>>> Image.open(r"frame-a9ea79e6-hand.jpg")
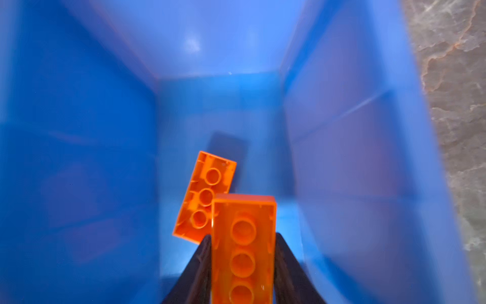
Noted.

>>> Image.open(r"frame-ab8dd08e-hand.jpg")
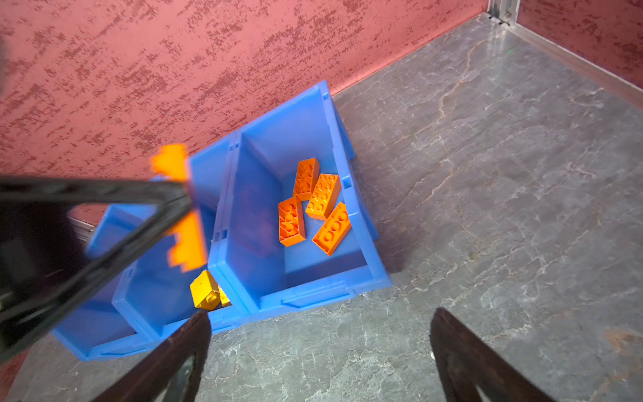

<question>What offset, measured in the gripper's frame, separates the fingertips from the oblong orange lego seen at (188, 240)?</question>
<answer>left 6.8 cm, up 1.3 cm, forward 3.7 cm</answer>
